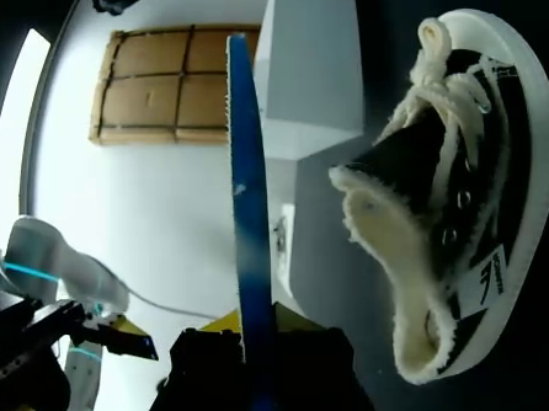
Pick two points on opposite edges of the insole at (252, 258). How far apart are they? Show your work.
True size ≈ 1.0 cm
Endpoints: (236, 259), (270, 257)
Apparent size = √((270 − 236)² + (259 − 257)²) = 34 px
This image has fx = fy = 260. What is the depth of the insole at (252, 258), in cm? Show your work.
Depth = focal length × true size / apparent size = 260 × 1.0 / 34 = 7.6 cm
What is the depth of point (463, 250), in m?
0.090
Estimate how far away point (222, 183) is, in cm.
153.4
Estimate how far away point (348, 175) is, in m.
0.111
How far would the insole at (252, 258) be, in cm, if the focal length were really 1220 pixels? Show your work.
Depth = focal length × true size / apparent size = 1220 × 1.0 / 34 = 35.9 cm
